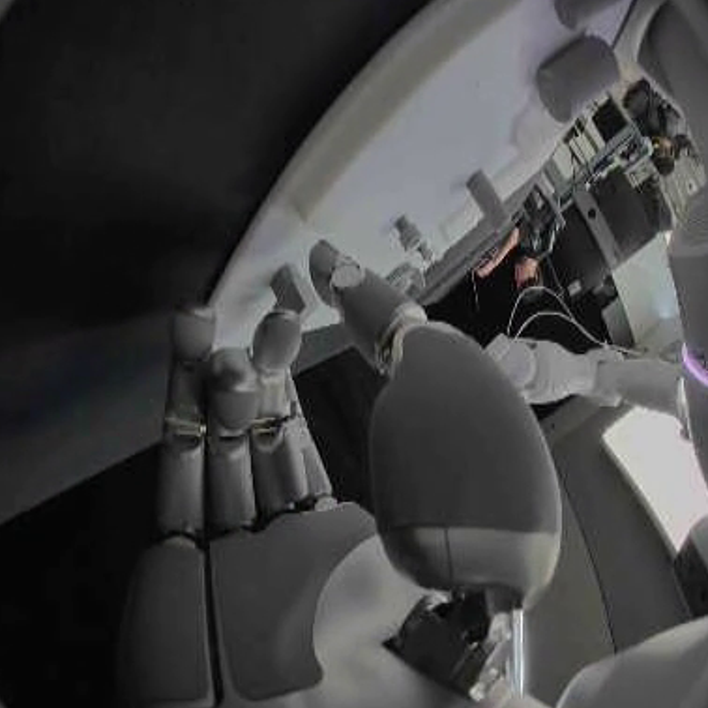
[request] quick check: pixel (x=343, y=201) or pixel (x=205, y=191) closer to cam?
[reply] Pixel (x=205, y=191)
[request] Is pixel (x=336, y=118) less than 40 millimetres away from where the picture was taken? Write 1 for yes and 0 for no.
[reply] 0
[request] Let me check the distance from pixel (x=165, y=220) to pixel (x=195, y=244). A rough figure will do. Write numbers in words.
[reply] Eighteen millimetres
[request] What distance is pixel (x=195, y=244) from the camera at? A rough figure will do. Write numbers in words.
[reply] Eighty-five millimetres
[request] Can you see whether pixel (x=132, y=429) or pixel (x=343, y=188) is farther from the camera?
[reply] Pixel (x=132, y=429)
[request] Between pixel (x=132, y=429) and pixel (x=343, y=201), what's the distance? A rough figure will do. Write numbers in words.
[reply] Two hundred eleven millimetres
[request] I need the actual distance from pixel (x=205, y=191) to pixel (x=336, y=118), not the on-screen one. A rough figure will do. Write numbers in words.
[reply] Fifty millimetres
